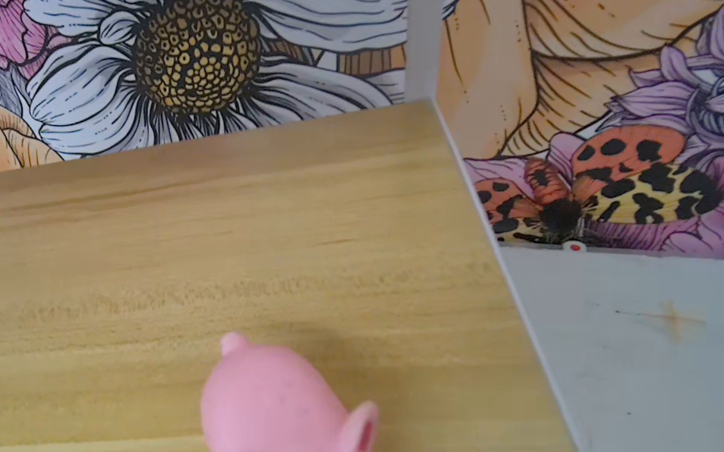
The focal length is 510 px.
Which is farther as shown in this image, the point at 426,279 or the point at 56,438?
the point at 426,279

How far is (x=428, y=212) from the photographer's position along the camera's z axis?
7.05 inches

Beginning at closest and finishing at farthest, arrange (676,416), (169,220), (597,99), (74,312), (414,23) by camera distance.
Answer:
(74,312), (169,220), (414,23), (676,416), (597,99)

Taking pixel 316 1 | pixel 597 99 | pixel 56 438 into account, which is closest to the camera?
pixel 56 438

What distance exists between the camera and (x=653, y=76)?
363 mm

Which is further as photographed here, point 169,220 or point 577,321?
point 577,321

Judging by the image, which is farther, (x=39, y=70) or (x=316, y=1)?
(x=39, y=70)

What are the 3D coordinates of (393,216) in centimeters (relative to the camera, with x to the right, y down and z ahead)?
(0.8, -0.2, 17.8)

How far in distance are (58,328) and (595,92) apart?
1.093 feet

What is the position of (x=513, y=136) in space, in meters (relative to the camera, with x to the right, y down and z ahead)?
(0.090, -0.050, 0.391)

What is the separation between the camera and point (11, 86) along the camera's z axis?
1.307 feet

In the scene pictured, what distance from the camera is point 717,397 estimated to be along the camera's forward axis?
326 millimetres

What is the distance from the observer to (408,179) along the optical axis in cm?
19.2

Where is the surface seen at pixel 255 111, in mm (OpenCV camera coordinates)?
(-82, -79, 394)

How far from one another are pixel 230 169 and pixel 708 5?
26.5cm

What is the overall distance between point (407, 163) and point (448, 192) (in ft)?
0.067

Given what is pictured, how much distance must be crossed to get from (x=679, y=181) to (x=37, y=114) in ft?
1.568

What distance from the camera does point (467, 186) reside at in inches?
7.42

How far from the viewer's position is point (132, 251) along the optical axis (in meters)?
0.168

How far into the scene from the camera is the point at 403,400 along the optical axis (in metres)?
0.128

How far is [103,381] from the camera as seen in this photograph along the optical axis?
0.128m

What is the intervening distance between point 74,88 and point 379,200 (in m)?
0.334
